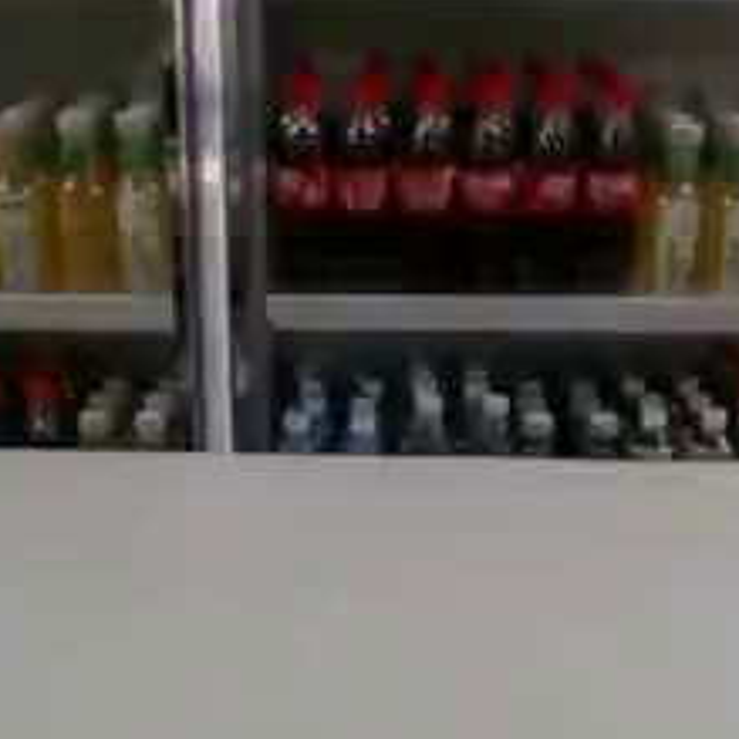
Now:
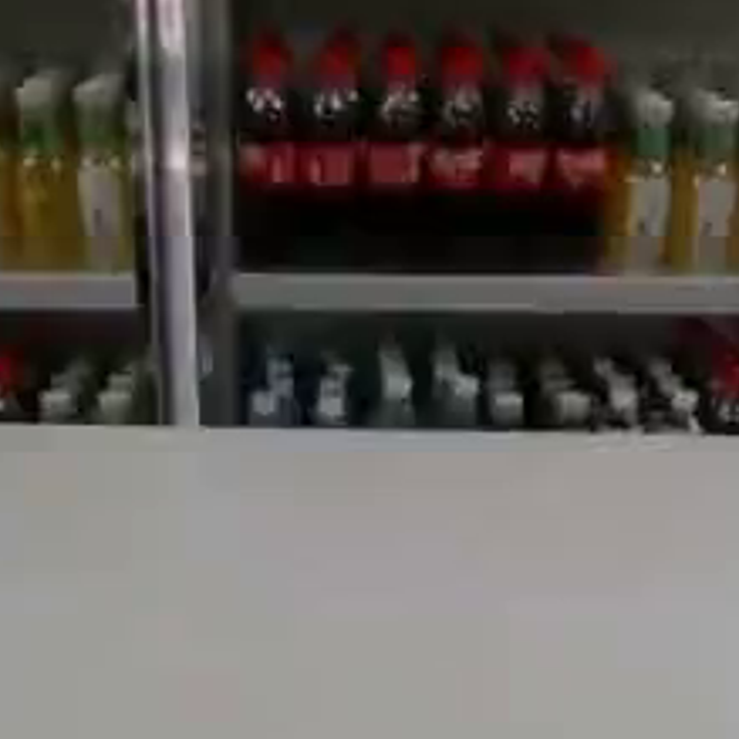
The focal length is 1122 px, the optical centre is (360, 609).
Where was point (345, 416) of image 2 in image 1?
[377, 435]
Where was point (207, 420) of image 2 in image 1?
[239, 440]
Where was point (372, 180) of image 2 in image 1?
[404, 203]
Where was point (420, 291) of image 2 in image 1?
[451, 312]
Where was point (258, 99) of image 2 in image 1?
[292, 124]
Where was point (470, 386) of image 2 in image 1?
[500, 405]
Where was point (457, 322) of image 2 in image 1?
[487, 342]
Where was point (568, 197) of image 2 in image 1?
[598, 219]
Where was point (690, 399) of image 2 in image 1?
[719, 418]
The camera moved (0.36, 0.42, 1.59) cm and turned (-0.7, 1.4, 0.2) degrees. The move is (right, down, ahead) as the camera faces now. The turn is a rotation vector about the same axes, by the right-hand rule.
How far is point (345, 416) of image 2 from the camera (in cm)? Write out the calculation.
Match in image 1: (377, 435)
Lens distortion: small
With the camera's turn undone = (377, 435) rotated by (0.7, -1.4, -0.2) degrees = (349, 421)
Parallax in y = 421 - 416 = 5 px, too small to triangulate
Depth ≈ 139.7 cm
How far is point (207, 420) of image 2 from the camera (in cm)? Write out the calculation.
Match in image 1: (239, 440)
Lens distortion: small
With the camera's turn undone = (239, 440) rotated by (0.7, -1.4, -0.2) degrees = (210, 426)
Parallax in y = 426 - 420 = 6 px, too small to triangulate
Depth ≈ 133.4 cm
